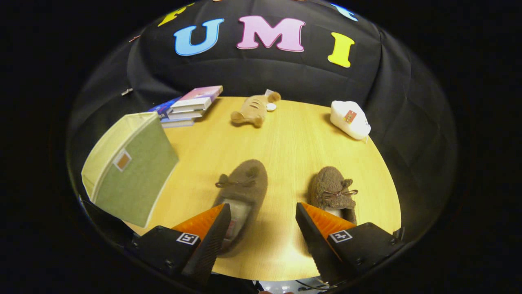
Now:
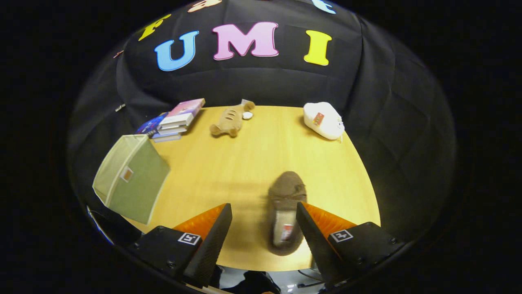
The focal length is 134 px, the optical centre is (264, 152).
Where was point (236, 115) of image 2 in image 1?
[261, 104]
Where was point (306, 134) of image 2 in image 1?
[332, 132]
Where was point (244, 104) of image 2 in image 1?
[268, 95]
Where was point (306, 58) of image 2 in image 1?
[329, 58]
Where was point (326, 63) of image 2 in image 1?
[348, 65]
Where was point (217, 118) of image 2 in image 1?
[237, 106]
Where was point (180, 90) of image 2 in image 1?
[196, 76]
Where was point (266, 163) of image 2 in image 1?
[297, 158]
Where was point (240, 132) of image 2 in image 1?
[264, 123]
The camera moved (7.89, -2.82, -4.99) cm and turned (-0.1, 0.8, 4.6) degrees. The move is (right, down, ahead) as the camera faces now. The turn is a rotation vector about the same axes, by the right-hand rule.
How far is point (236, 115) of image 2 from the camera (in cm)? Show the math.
Same point in image 1: (261, 104)
Lens distortion: too large to triangulate
Depth by eye ≈ 52.7 cm
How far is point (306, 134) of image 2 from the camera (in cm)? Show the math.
Same point in image 1: (332, 132)
Lens distortion: too large to triangulate
Depth by eye ≈ 50.9 cm
